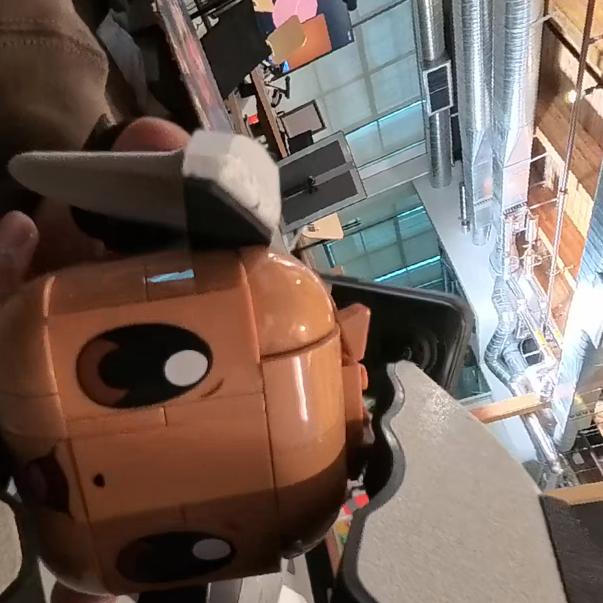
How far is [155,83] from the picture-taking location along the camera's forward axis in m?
0.59

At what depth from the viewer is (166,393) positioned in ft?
0.28

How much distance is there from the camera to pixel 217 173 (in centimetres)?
8.2

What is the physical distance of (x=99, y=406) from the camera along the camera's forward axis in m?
0.08

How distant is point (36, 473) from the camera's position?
0.273ft

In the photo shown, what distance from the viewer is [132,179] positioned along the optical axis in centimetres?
11.3

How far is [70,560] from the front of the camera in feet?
0.28

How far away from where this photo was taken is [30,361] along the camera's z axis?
0.269 feet

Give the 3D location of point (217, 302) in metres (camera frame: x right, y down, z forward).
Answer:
(-0.015, 0.001, 0.089)

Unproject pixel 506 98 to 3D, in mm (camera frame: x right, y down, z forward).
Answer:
(1694, -1719, 5775)

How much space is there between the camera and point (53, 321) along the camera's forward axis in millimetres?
84
